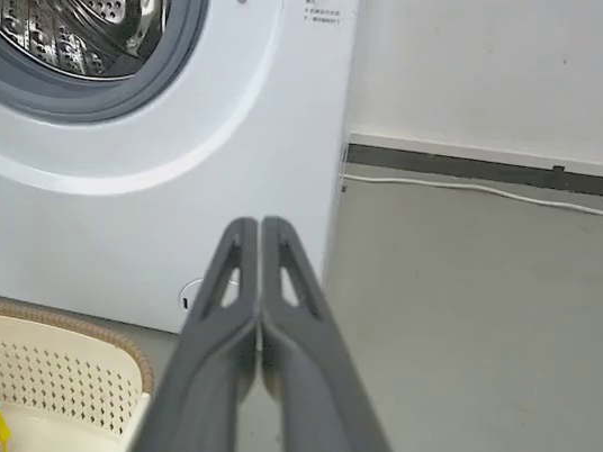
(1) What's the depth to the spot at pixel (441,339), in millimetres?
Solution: 784 millimetres.
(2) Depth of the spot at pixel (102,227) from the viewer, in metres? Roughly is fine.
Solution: 0.61 metres.
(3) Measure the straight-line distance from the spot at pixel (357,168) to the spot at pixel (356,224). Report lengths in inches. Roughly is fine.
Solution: 7 inches.
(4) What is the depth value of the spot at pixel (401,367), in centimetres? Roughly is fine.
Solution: 74 centimetres.
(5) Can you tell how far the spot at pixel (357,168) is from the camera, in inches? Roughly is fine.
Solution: 44 inches.
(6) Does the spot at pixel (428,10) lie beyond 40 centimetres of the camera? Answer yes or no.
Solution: Yes.
